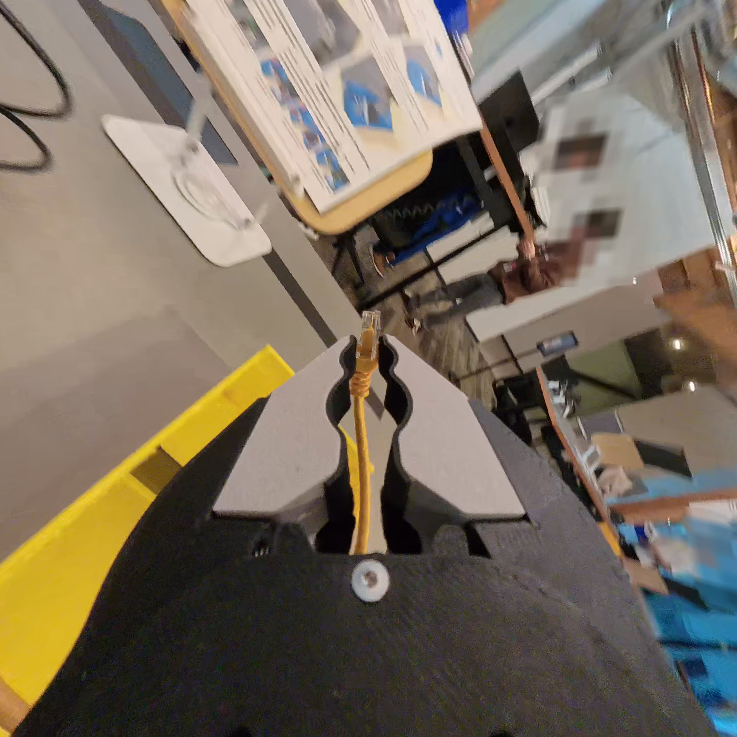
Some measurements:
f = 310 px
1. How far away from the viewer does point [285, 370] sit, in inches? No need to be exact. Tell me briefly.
In this image, the depth of point [285, 370] is roughly 14 in.
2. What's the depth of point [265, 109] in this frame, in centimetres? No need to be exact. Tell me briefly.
Seen from the camera, point [265, 109] lies at a depth of 38 cm.
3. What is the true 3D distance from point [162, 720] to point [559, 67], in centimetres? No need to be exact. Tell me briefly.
The Euclidean distance from point [162, 720] to point [559, 67] measures 490 cm.
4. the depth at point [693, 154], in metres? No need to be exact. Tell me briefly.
The camera sees point [693, 154] at a depth of 3.21 m.
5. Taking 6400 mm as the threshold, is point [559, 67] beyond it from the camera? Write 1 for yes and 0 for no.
0
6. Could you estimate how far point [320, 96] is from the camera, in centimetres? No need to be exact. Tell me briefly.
The depth of point [320, 96] is 41 cm.
